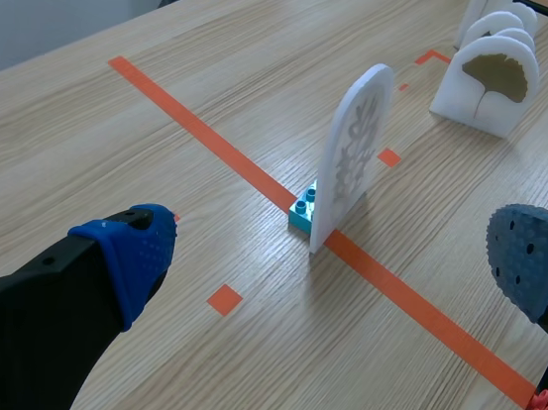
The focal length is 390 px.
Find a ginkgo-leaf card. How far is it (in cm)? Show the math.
Location: (492, 73)
Edges: (471, 126), (511, 38)
Apparent size = √((511 - 471)² + (126 - 38)²) = 97 px
Actual size ≈ 9.9 cm
Depth = focal length · actual size / apparent size = 390 · 9.9 / 97 = 39.8 cm
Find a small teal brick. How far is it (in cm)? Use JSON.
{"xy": [303, 211], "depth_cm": 33.5}
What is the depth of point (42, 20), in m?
1.172
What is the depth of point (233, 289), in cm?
31.0
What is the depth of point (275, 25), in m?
0.530
